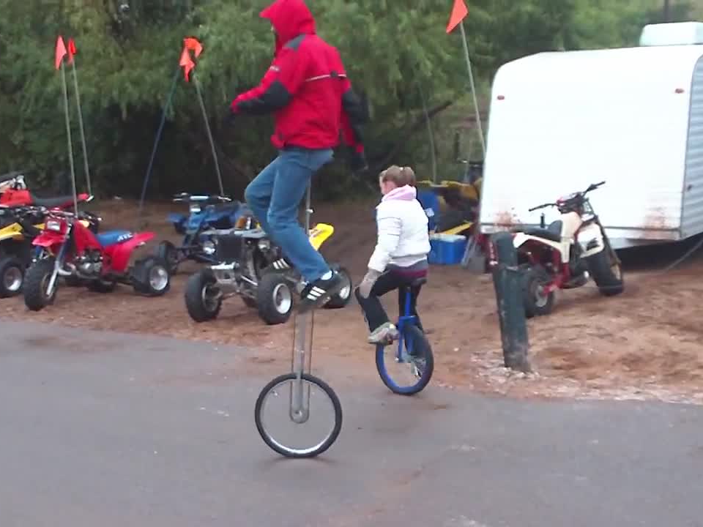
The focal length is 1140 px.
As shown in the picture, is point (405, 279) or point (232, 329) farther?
point (232, 329)

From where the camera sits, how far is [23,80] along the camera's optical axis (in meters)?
20.8

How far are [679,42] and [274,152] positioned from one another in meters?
9.14

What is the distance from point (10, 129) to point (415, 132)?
7.98 meters

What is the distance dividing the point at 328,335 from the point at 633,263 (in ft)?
18.4

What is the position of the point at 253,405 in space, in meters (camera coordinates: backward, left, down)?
(-7.99, 0.69, 1.00)

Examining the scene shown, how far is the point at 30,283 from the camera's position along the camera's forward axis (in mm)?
12360

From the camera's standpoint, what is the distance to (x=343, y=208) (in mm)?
22231

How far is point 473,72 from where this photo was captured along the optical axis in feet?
56.1

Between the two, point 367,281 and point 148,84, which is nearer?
point 367,281

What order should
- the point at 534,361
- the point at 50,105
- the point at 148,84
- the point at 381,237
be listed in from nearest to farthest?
the point at 381,237 < the point at 534,361 < the point at 148,84 < the point at 50,105

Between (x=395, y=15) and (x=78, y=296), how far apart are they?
17.3 feet

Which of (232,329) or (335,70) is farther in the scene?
(232,329)

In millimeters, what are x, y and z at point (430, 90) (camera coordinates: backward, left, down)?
(-15949, -1108, -2418)

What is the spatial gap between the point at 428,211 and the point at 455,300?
318cm

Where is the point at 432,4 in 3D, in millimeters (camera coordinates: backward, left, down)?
(-14844, -1050, -3364)

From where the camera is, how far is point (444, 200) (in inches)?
657

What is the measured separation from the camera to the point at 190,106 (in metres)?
18.6

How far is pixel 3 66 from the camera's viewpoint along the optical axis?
65.1 feet

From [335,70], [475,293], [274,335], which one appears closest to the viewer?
[335,70]

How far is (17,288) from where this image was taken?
44.2 feet

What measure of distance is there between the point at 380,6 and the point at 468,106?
8.15 m

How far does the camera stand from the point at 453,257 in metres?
15.6
